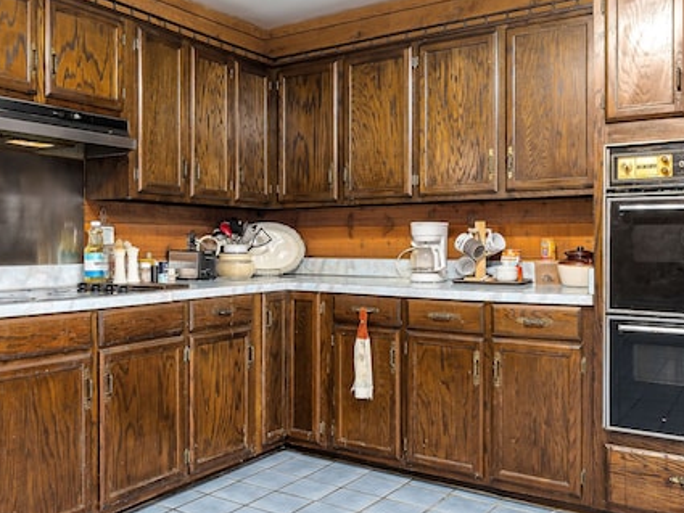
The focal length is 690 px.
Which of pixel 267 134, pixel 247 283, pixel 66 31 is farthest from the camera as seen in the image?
pixel 267 134

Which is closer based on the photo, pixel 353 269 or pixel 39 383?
pixel 39 383

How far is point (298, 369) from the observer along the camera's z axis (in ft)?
12.6

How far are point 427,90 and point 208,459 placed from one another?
2280mm

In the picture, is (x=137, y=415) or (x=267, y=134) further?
(x=267, y=134)

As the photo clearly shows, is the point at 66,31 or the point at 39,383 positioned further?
the point at 66,31

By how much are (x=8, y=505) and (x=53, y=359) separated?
55cm

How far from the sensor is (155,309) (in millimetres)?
3044

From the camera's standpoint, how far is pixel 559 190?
3522 mm

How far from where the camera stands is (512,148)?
362 centimetres

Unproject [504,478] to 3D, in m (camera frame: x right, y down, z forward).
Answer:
(0.75, 1.03, 3.26)

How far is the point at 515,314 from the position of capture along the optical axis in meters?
3.22

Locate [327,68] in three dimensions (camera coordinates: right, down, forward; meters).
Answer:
(-0.09, -1.16, 4.21)

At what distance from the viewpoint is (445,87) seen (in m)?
3.79

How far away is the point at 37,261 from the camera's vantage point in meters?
3.28

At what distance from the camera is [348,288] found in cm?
367

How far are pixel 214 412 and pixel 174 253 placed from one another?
1001 mm

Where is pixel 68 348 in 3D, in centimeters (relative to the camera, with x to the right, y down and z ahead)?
(-108, 36, 264)

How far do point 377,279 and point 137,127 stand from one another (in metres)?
1.70

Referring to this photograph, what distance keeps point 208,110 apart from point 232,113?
217 mm

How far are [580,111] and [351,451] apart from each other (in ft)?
6.81

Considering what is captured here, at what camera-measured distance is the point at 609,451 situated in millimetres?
3033

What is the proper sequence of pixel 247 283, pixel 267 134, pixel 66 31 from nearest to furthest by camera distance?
pixel 66 31 < pixel 247 283 < pixel 267 134
